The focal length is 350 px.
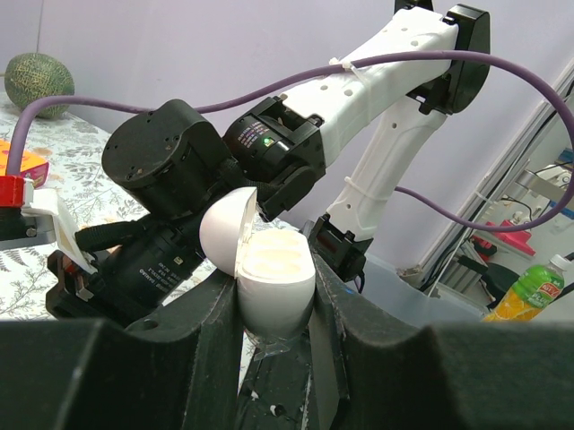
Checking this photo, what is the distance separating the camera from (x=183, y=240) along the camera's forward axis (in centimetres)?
24.8

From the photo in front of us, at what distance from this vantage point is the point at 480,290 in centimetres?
169.6

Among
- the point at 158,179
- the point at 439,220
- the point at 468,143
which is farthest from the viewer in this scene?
the point at 439,220

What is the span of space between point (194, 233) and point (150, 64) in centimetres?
66.8

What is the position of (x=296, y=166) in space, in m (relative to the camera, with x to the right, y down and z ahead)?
(0.013, -0.041, 0.276)

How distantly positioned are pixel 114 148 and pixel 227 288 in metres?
0.157

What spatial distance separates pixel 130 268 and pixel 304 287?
177 millimetres

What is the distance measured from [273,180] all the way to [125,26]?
698 millimetres

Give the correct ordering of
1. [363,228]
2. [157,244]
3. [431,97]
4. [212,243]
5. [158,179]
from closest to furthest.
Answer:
[212,243]
[158,179]
[157,244]
[431,97]
[363,228]

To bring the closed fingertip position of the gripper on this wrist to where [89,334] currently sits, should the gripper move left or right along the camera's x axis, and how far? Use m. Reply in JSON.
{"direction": "left", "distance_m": 0.017}

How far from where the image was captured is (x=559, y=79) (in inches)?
25.18

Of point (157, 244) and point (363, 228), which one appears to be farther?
point (363, 228)

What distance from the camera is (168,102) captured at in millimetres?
223

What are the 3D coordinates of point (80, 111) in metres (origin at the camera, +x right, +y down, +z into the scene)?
(-0.480, -0.257, 0.838)

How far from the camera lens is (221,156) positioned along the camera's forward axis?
0.793 ft

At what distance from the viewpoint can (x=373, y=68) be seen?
0.308m

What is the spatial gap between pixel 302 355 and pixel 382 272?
38.6cm

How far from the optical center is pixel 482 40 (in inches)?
13.39

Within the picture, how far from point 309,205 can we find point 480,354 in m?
0.804

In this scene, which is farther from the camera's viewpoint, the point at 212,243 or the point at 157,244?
the point at 157,244

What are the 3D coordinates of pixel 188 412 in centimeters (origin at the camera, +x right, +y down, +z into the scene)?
(-1.6, 3.4, 6.1)

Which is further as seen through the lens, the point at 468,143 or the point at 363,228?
the point at 468,143

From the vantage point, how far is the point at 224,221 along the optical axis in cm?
10.7

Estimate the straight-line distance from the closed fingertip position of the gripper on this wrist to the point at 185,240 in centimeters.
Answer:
11.9

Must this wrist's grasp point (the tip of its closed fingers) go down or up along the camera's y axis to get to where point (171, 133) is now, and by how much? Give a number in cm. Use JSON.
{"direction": "up", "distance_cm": 6.9}

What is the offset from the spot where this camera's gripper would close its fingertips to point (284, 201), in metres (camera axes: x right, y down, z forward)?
(0.005, -0.032, 0.130)

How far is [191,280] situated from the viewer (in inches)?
19.45
